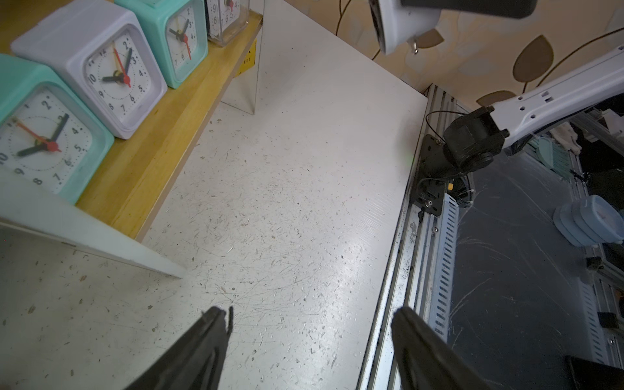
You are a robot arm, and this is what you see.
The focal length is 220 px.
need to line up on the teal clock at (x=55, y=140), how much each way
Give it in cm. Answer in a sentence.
Depth aside, aligning with the teal clock at (x=55, y=140) needs a move of 15.0 centimeters to the left and 5.7 centimeters up.
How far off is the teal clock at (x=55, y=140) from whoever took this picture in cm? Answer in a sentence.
The teal clock at (x=55, y=140) lies at roughly 12.7 centimeters from the camera.
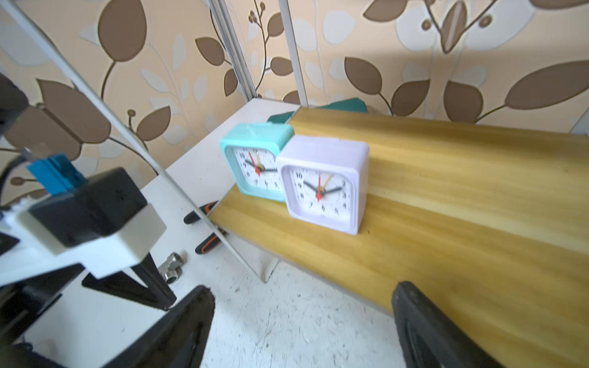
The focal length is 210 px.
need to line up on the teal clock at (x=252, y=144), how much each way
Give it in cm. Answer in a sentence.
Depth aside, aligning with the teal clock needs a move of 3.9 centimeters to the left and 3.8 centimeters up.
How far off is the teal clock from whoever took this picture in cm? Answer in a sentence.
The teal clock lies at roughly 16.5 centimeters from the camera.
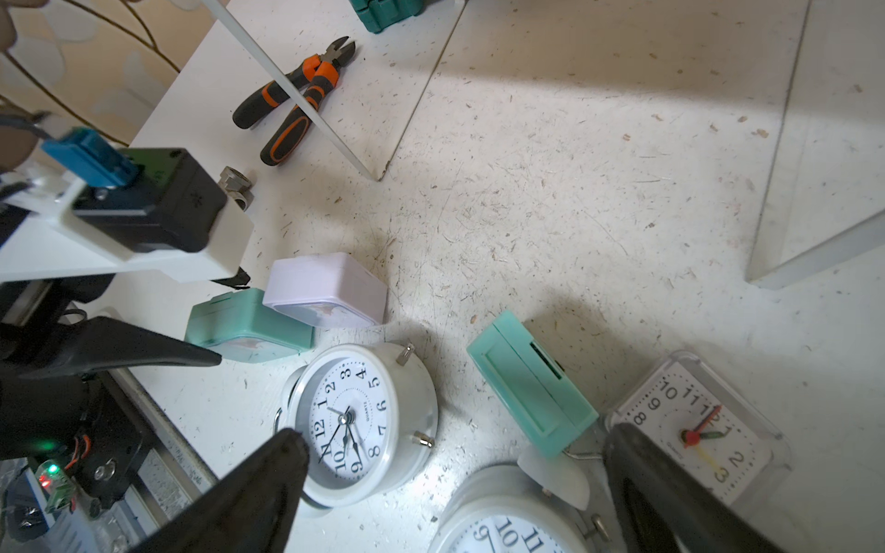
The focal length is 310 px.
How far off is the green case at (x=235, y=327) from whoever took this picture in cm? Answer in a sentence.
The green case at (x=235, y=327) lies at roughly 20.4 centimeters from the camera.
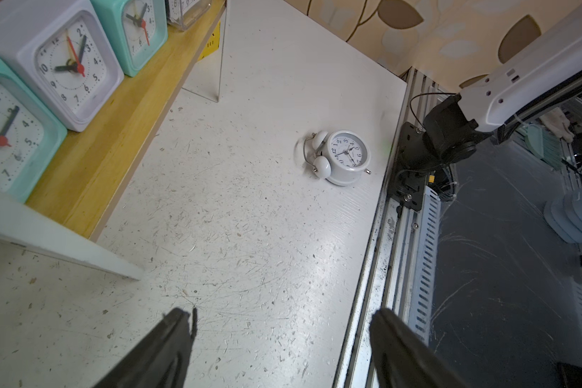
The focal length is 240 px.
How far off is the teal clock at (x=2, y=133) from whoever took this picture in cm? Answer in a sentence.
The teal clock at (x=2, y=133) lies at roughly 13.1 centimeters from the camera.
